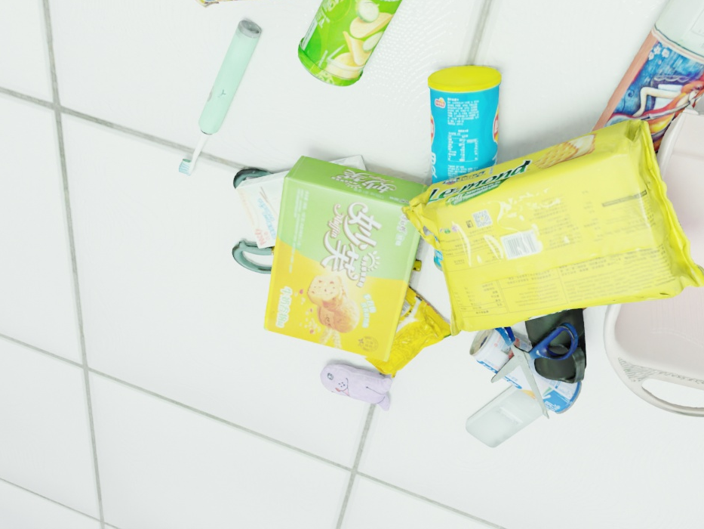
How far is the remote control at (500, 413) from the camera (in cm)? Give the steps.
Opposite edges: (472, 436), (534, 396)
Real size across the line of sight ~ 9.9 cm
Size in pixels = sqrt((534 - 472)**2 + (436 - 396)**2) = 74 px
Focal length ~ 690 px
Depth = focal length * real size / size in pixels = 690 * 9.9 / 74 = 92.3 cm
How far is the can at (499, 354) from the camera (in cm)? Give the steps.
Opposite edges: (476, 335), (574, 401)
Real size across the line of sight ~ 14.7 cm
Size in pixels = sqrt((574 - 476)**2 + (401 - 335)**2) = 118 px
Depth = focal length * real size / size in pixels = 690 * 14.7 / 118 = 86.0 cm
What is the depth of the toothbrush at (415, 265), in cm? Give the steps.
Opposite edges: (272, 251), (422, 263)
Real size across the line of sight ~ 18.8 cm
Size in pixels = sqrt((422 - 272)**2 + (263 - 251)**2) = 150 px
Depth = focal length * real size / size in pixels = 690 * 18.8 / 150 = 86.5 cm
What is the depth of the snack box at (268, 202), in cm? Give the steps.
Opposite edges: (245, 215), (366, 168)
Real size across the line of sight ~ 15.4 cm
Size in pixels = sqrt((366 - 245)**2 + (215 - 168)**2) = 130 px
Depth = focal length * real size / size in pixels = 690 * 15.4 / 130 = 81.7 cm
